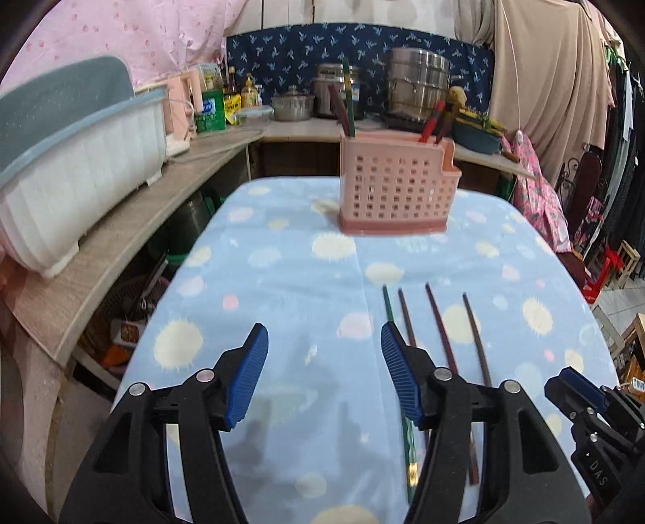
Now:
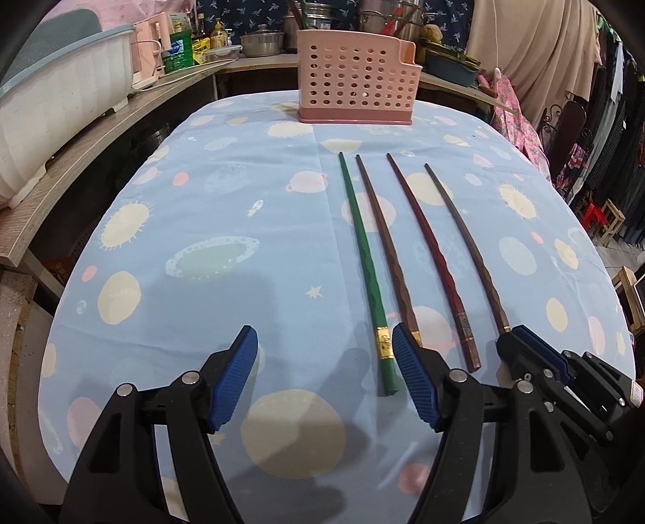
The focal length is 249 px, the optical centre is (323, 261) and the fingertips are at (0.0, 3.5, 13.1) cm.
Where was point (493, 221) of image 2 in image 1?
[512, 348]
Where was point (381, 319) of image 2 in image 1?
[412, 457]
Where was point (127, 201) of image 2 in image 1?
[176, 315]
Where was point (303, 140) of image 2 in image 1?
[347, 266]
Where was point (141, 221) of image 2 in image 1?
[196, 346]
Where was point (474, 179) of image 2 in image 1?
[501, 301]
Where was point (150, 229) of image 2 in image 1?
[205, 357]
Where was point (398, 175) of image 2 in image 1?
[435, 312]
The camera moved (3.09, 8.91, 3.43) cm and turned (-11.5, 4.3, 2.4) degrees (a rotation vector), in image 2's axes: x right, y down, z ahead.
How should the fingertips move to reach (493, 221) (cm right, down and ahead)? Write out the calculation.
Same point in image 1: (512, 348)
Lens distortion: too large to triangulate
Estimated depth ≈ 20.9 cm
Right of the camera ≈ 17.5 cm
Down from the camera ≈ -4.1 cm
Offset = (right, down, depth) - fingertips = (17.5, -4.1, 20.9) - (0.0, 3.5, 13.1) = (17.5, -7.6, 7.8) cm
Between the fingers? no
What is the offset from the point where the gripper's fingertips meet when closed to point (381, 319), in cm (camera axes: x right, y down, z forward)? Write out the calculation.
Same point in image 1: (412, 457)
Lens distortion: too large to triangulate
Estimated depth ≈ 14.4 cm
Right of the camera ≈ 3.5 cm
Down from the camera ≈ 3.5 cm
Offset = (right, down, depth) - fingertips = (3.5, 3.5, 14.4) - (0.0, 3.5, 13.1) = (3.5, 0.0, 1.3) cm
Between the fingers? maybe
